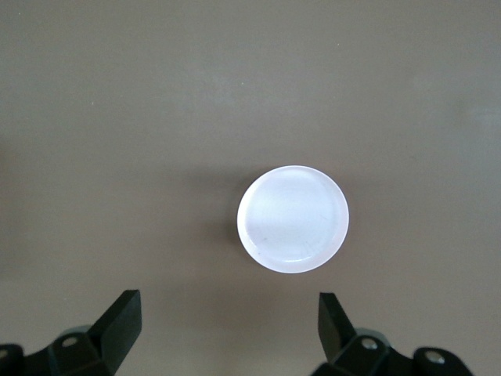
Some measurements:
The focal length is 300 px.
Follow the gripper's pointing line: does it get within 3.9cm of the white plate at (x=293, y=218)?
No
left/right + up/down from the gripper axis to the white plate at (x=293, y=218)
Right by 8.4cm and down by 3.2cm
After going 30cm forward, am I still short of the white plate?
Yes
